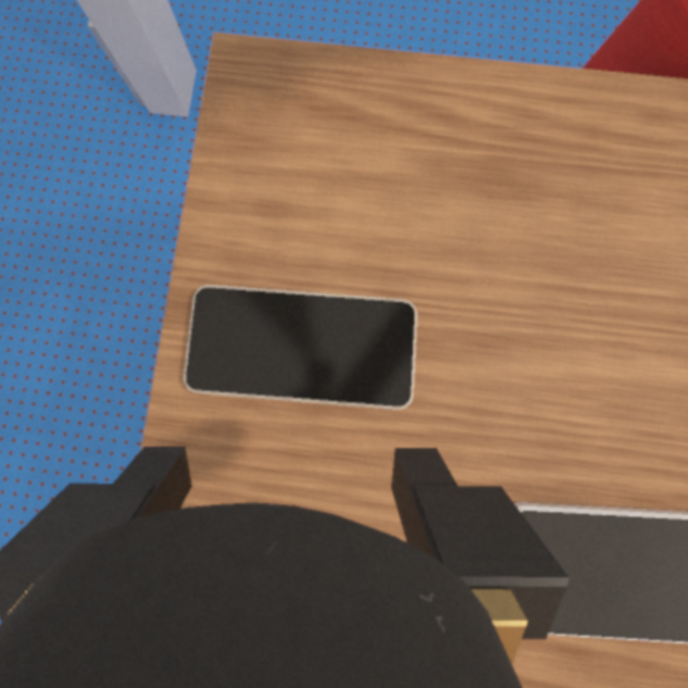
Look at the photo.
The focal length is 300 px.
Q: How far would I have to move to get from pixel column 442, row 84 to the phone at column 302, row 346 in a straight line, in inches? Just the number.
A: 8.6
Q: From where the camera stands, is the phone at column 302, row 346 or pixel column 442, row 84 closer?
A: phone at column 302, row 346
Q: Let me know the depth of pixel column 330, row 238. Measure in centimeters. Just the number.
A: 20.8
